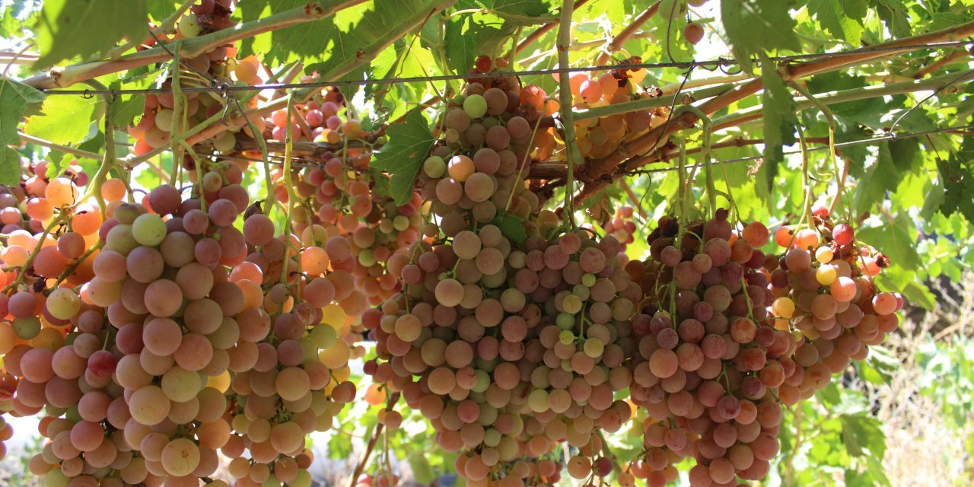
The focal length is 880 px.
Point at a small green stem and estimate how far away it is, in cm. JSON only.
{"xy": [288, 185], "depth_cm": 63.7}
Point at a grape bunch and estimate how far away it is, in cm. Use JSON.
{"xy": [351, 208], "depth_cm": 84.5}
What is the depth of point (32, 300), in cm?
58.0
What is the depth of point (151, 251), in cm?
52.4
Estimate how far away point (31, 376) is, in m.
0.556
